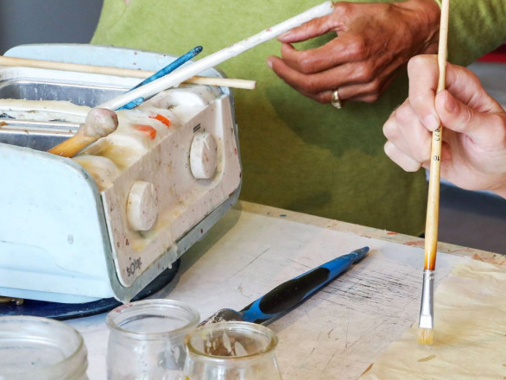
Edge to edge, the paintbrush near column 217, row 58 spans 8mm.
